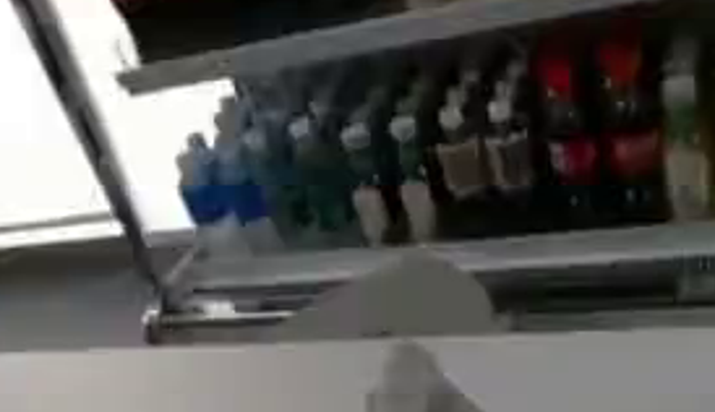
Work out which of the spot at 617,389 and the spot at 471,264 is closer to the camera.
I'd say the spot at 617,389.

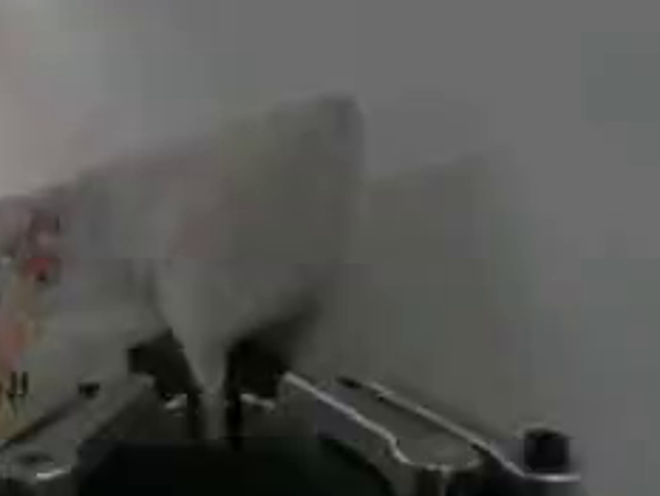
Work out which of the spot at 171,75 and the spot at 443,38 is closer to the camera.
I'd say the spot at 443,38.

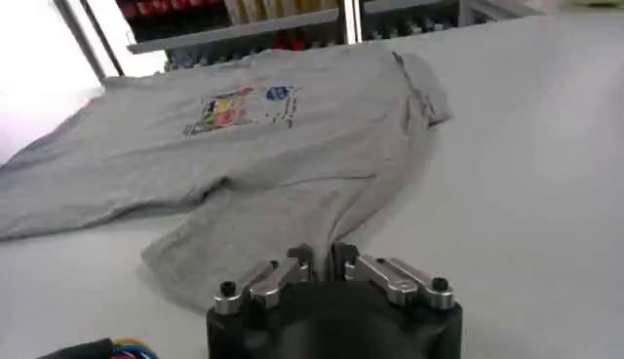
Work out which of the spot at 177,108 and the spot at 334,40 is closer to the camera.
I'd say the spot at 177,108.

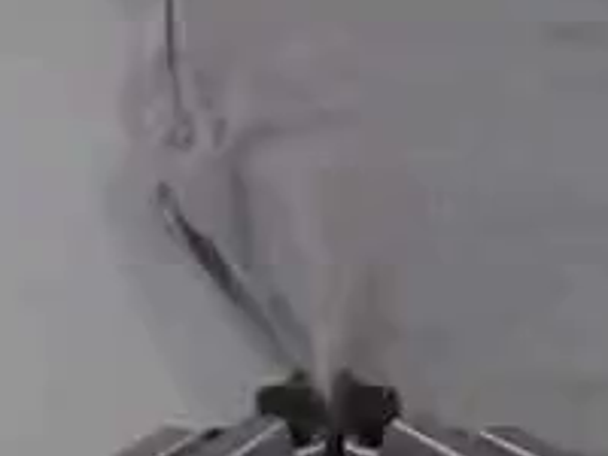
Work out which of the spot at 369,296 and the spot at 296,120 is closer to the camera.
I'd say the spot at 369,296.

